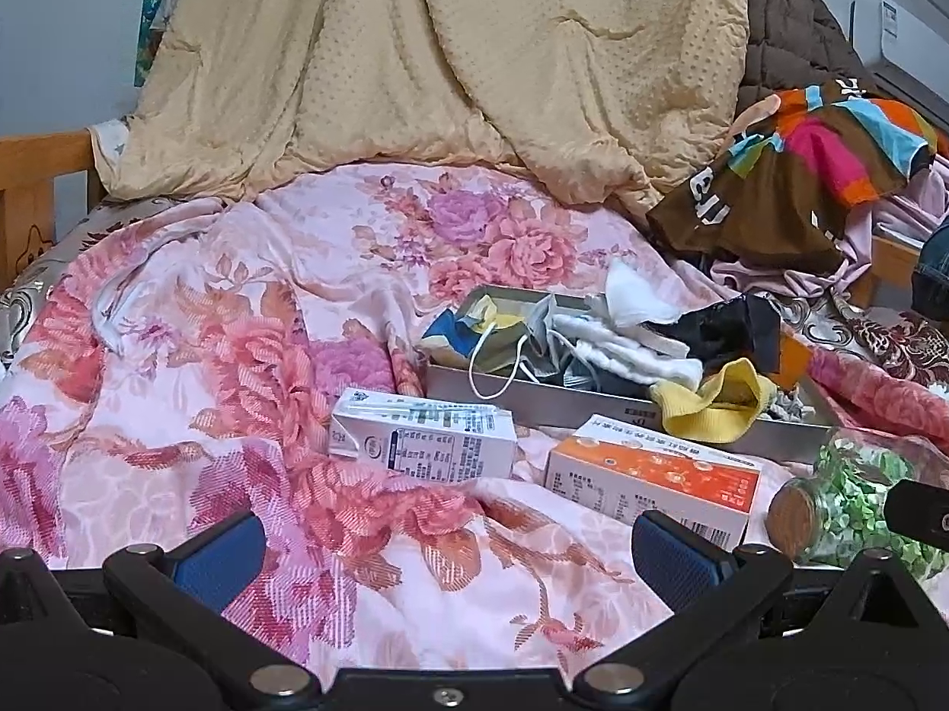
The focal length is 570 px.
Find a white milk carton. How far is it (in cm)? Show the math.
Pixel: (423, 441)
Edge pixels: (331, 428), (516, 450)
Span in pixels = sqrt((516 - 331)^2 + (450 - 428)^2) = 186 px
Real span ≈ 11.1 cm
Distance from the camera = focal length * real span / span in pixels = 570 * 11.1 / 186 = 34.0 cm
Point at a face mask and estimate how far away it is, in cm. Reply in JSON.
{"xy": [519, 349], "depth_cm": 43.7}
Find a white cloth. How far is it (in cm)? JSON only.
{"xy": [633, 304], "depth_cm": 43.0}
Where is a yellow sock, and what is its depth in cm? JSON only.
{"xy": [717, 406], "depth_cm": 39.7}
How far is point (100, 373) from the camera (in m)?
0.27
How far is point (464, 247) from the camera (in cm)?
79.3
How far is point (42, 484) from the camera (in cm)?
18.6
